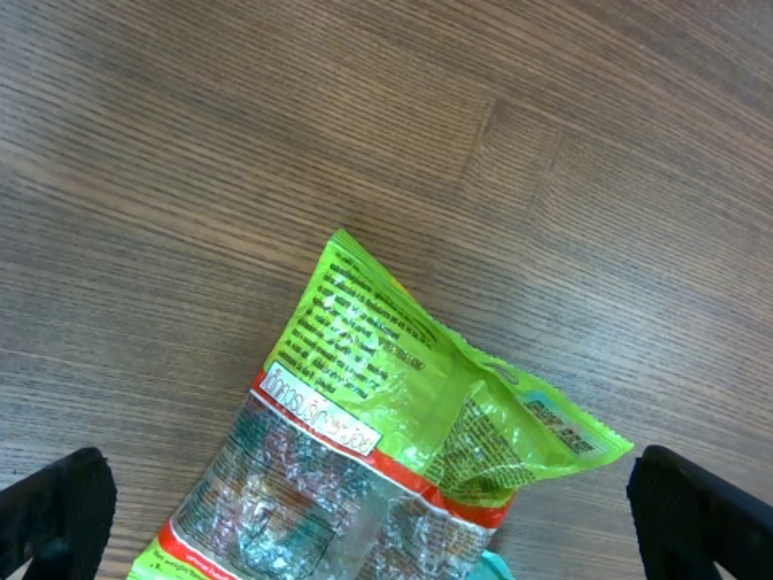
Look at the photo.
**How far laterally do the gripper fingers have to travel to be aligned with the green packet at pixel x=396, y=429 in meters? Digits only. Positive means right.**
0.009

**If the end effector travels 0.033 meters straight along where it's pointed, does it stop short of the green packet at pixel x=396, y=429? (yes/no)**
yes

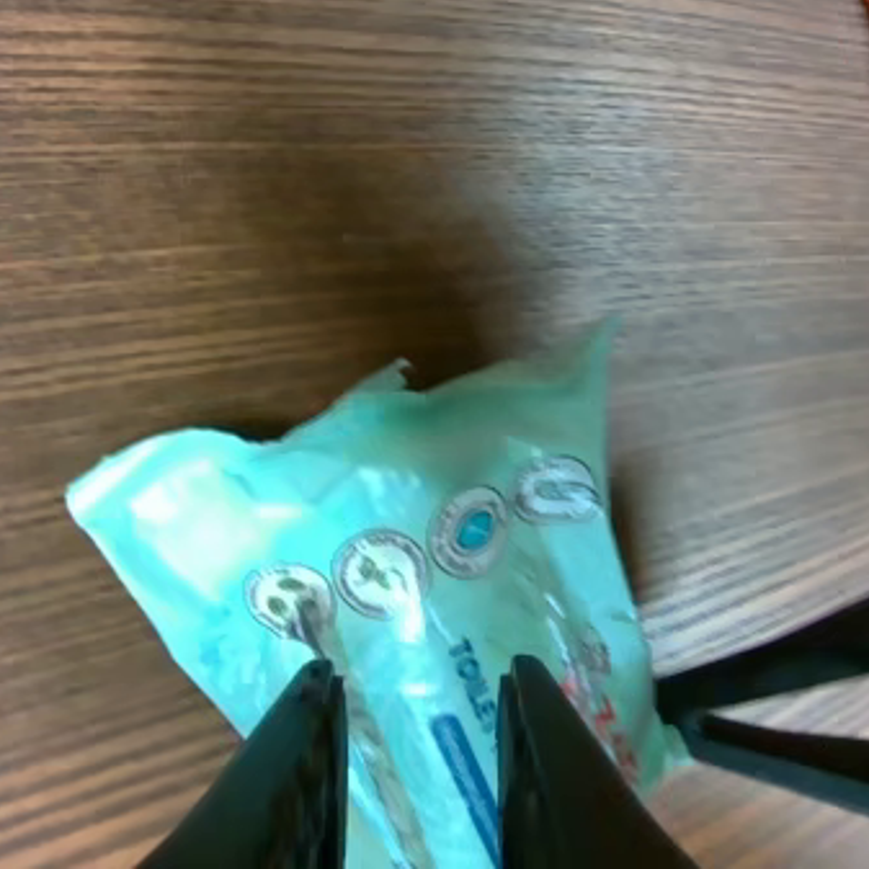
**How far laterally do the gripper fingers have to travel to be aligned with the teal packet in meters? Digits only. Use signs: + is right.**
-0.005

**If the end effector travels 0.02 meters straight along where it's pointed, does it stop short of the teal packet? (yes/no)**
yes

